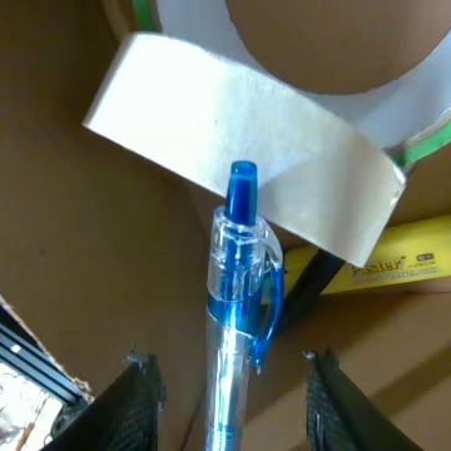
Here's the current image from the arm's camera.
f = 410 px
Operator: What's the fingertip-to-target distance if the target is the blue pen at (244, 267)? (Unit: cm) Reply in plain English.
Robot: Straight-line range from the fingertips to the blue pen at (244, 267): 2.6cm.
